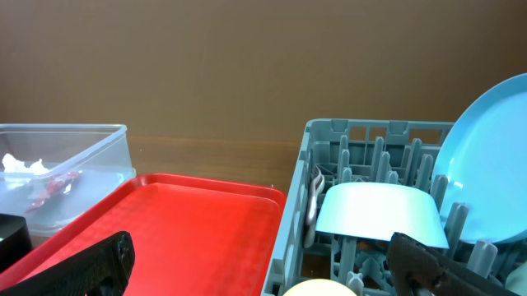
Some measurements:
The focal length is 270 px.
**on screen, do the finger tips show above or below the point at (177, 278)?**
above

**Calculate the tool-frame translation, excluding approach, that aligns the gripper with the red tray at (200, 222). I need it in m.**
left 0.089 m, down 0.189 m

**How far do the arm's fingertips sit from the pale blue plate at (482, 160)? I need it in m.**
0.344 m

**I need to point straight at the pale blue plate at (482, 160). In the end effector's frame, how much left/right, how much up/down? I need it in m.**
right 0.262 m, down 0.074 m

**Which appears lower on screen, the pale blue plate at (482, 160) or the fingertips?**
the fingertips

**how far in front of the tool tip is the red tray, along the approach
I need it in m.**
0.234 m

